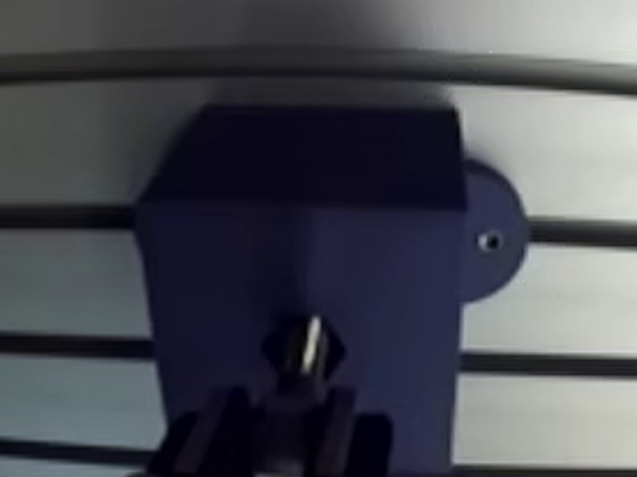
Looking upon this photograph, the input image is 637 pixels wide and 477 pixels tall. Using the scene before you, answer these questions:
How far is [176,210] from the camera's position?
197 millimetres

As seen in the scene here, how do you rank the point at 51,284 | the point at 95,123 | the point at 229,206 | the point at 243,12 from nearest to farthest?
the point at 229,206 < the point at 243,12 < the point at 95,123 < the point at 51,284

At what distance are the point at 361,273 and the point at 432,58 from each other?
0.269 ft

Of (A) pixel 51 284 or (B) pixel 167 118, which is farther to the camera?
(A) pixel 51 284

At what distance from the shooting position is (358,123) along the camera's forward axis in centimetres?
24.0

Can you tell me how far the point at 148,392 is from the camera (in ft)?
1.01

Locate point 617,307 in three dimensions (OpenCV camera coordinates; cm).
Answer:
(9.6, 2.2, 27.4)

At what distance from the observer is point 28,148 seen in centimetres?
27.1

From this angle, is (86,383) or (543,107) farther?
(86,383)

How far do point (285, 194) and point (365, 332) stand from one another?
0.122 feet

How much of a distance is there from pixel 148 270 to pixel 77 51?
0.287 feet

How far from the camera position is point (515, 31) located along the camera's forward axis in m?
0.24

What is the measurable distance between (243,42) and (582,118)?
10.0cm

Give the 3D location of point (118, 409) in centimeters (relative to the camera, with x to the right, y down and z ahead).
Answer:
(-7.4, 6.1, 31.4)

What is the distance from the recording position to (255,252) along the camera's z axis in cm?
19.9

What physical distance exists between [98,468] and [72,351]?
53 mm

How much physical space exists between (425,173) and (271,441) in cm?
7.3

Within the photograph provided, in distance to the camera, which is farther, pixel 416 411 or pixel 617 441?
pixel 617 441

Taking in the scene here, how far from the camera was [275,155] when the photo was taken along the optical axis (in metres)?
0.22

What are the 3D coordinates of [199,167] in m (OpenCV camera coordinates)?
(-0.029, -0.018, 0.216)

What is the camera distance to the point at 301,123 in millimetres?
240

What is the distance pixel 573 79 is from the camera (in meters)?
0.25

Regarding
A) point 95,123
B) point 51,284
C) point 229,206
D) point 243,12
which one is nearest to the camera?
point 229,206
